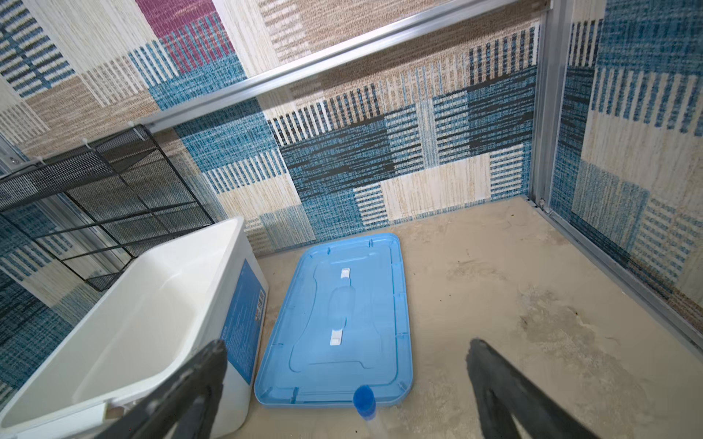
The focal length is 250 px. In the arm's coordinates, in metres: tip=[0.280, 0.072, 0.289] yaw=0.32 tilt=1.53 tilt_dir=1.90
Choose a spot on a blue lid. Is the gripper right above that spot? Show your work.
Blue lid: pixel (334, 323)
Going straight down, the gripper lands: below the picture
Error right in the picture ~ -0.103 m
Error up in the picture ~ 0.242 m
Picture right, in the arm's axes = (cos(yaw), sin(yaw)) = (cos(0.32), sin(0.32)) = (0.949, 0.315)
Picture up, in the arm's axes = (-sin(yaw), cos(yaw)) = (-0.315, 0.949)
Move = error right * picture right + error up * picture up = -0.103 * (0.949, 0.315) + 0.242 * (-0.315, 0.949) = (-0.174, 0.197) m
Target = tip + move = (0.280, 0.072) + (-0.174, 0.197) = (0.106, 0.269) m
Distance to move = sqrt((-0.174)**2 + 0.197**2) = 0.263 m
Lined up (within 0.02 m)? 0.263 >= 0.02, so no
